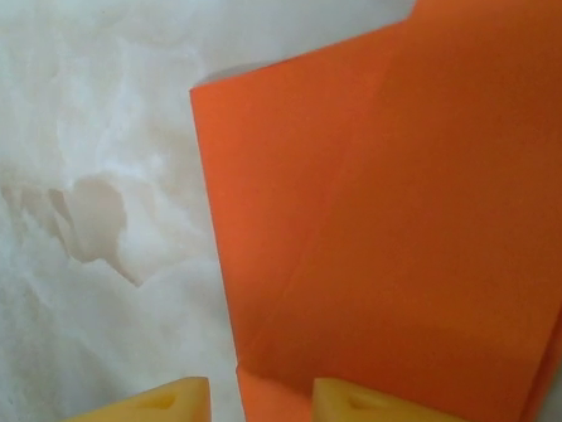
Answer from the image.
Given the spot at pixel (78, 145) and the spot at pixel (179, 417), return the one closer to the camera.
Answer: spot at pixel (179, 417)
Tell me whether the spot at pixel (117, 358) is closer to the camera than the spot at pixel (416, 294). Write 1 for yes and 0 for no.
Answer: 0
The spot at pixel (497, 137) — depth? In m, please. A rough figure will do. Leave out the unit.
Answer: 0.06
which one closer to camera, the spot at pixel (281, 165) or the spot at pixel (47, 141)?
Answer: spot at pixel (281, 165)
